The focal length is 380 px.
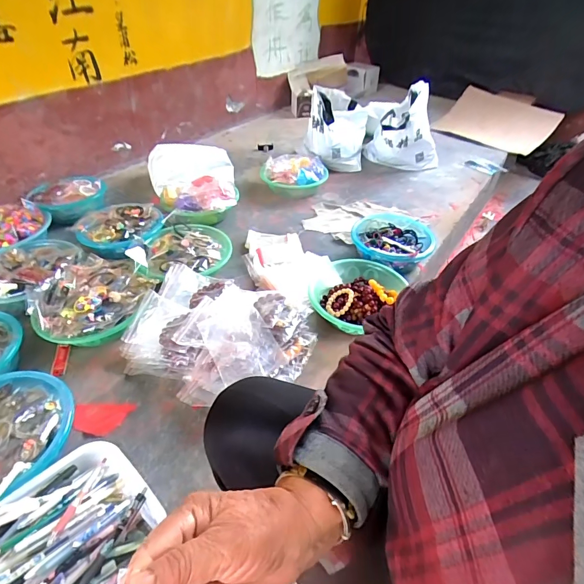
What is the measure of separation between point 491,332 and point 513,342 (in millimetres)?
23

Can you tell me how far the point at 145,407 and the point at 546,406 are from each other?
69.2 cm

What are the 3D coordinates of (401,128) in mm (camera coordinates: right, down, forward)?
(389, -583, 1353)

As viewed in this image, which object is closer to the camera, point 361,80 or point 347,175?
point 347,175

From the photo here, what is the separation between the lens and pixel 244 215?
1.220m

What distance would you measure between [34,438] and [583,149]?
746mm

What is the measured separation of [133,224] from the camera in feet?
3.383

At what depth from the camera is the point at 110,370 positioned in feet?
2.555

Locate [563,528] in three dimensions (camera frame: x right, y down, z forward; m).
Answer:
(0.116, 0.101, 0.163)

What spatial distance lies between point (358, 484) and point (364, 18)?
2411mm

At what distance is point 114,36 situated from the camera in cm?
139.5

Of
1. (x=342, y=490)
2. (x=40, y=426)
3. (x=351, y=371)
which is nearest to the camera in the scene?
(x=342, y=490)

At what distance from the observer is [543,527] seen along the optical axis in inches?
6.64

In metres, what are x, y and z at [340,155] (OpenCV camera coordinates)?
(0.191, -0.544, 1.509)

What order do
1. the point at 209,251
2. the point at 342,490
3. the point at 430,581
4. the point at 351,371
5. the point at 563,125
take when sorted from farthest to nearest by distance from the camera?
the point at 563,125 → the point at 209,251 → the point at 351,371 → the point at 342,490 → the point at 430,581

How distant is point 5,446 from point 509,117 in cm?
235.2

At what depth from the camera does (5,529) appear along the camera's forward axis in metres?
0.476

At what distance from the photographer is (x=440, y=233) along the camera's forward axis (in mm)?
1198

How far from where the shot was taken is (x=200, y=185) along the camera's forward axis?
3.947 ft

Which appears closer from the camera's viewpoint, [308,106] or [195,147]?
[195,147]

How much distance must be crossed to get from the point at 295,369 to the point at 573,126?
235.2cm

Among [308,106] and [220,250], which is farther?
[308,106]

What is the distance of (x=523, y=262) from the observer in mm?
206
